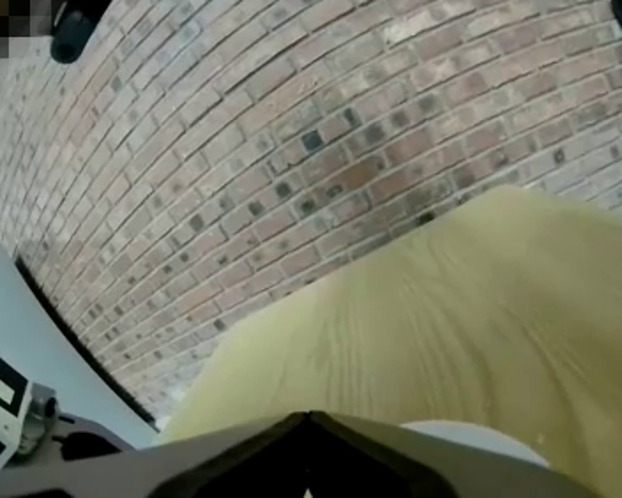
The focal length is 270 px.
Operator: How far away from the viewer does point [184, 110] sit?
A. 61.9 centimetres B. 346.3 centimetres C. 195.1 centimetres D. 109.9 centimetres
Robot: A.
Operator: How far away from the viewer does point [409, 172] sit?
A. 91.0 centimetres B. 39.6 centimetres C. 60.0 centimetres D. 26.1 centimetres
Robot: C.
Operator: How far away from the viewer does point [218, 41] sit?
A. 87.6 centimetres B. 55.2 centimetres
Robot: B.
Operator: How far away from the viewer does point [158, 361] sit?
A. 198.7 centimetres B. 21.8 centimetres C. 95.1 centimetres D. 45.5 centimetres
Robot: C.
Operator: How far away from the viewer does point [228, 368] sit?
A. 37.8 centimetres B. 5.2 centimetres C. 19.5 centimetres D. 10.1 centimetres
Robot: A.
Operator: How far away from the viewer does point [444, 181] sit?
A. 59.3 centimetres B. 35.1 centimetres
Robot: A.
